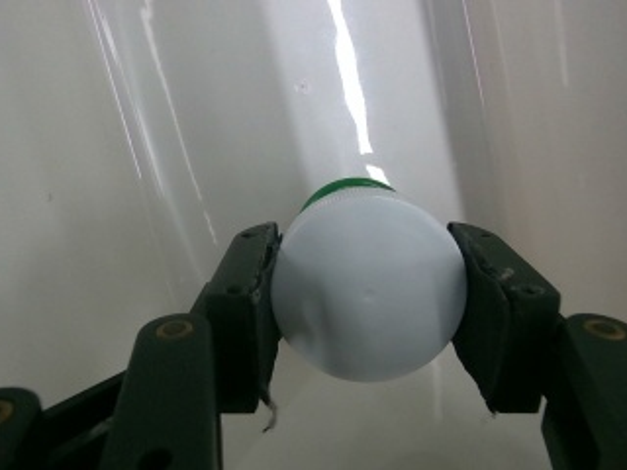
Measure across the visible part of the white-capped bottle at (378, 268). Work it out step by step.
True span ≈ 3.9 cm
Edge pixels: (314, 365), (419, 207)
Span in the image = sqrt((419 - 314)^2 + (365 - 207)^2) = 190 px
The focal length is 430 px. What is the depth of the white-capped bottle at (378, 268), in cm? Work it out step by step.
Depth = focal length * true span / span in the image = 430 * 3.9 / 190 = 8.8 cm
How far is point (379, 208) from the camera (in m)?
0.086
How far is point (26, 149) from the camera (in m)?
0.135
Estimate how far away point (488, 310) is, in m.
0.078
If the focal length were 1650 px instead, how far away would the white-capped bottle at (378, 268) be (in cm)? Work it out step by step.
Depth = focal length * true span / span in the image = 1650 * 3.9 / 190 = 33.9 cm
